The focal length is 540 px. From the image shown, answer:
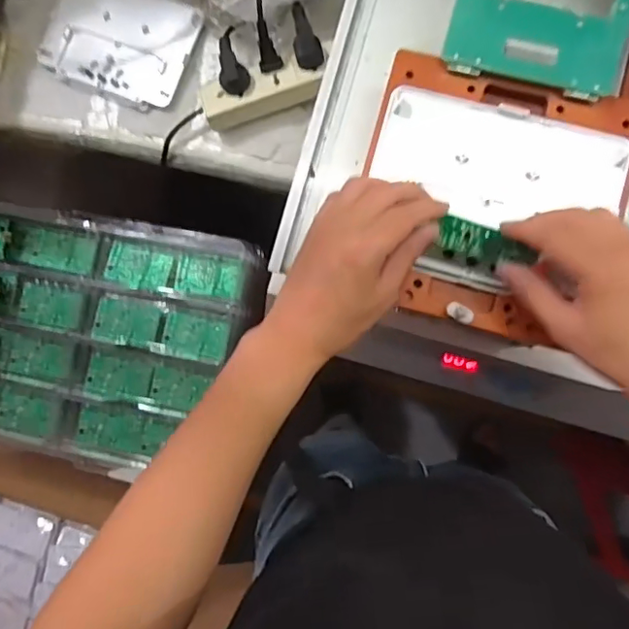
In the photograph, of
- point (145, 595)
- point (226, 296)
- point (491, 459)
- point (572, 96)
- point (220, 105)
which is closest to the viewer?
point (145, 595)

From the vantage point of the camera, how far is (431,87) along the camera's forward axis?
42.4 centimetres

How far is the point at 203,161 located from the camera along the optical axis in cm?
66.2

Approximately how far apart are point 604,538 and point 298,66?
125.6cm

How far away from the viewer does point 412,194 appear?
38.6 centimetres

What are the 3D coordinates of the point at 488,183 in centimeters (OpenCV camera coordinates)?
(13.5, -10.2, 41.8)

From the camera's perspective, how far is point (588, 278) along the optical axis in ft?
1.090

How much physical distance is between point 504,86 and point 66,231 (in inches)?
26.24

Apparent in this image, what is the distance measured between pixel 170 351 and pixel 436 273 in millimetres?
503

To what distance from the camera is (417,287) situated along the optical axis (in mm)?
422

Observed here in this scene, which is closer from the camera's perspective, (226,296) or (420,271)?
(420,271)

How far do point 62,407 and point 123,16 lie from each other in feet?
1.823

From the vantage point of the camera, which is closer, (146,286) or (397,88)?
(397,88)

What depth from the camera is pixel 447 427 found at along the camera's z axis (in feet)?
4.394

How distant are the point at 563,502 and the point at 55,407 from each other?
118.3cm

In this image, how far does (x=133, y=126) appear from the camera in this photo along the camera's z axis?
0.663 metres

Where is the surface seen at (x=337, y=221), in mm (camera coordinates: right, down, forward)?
(16, -64, 369)

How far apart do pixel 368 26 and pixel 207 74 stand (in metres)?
0.250

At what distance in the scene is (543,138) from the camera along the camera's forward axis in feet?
1.359

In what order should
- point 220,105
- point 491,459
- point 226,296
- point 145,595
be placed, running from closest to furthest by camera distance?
point 145,595, point 220,105, point 226,296, point 491,459

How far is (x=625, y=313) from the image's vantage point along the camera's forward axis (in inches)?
12.67

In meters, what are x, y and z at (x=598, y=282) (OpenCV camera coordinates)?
(0.171, -0.019, 0.328)

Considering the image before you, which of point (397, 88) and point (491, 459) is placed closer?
point (397, 88)
